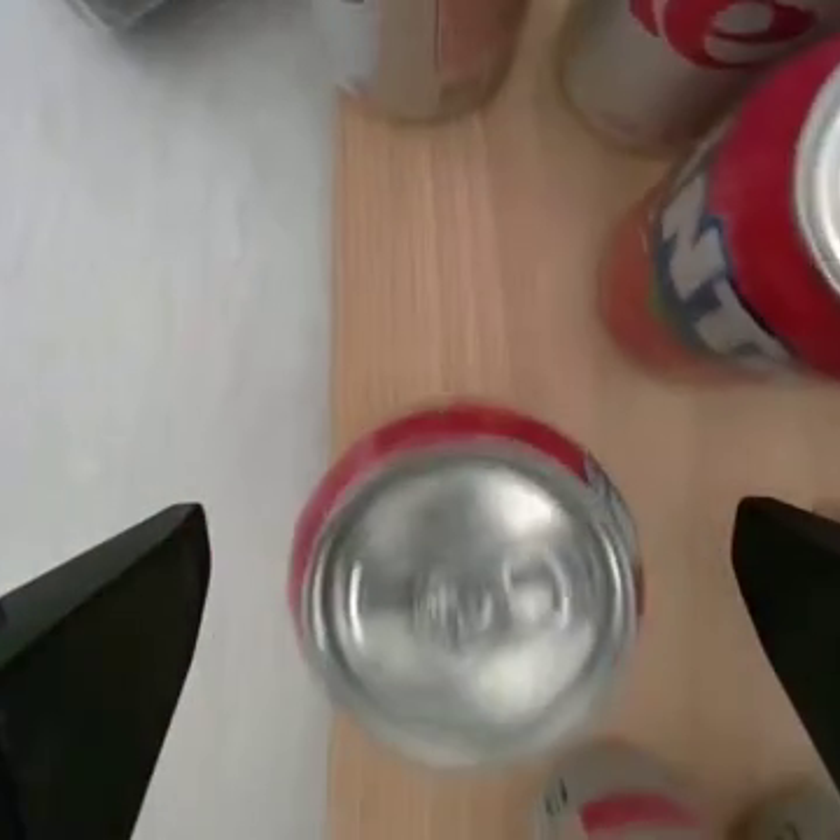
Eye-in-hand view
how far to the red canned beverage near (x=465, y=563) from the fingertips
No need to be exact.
15 mm
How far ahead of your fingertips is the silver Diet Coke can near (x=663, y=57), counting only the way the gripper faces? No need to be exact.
97 mm
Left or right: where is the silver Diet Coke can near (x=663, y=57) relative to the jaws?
right
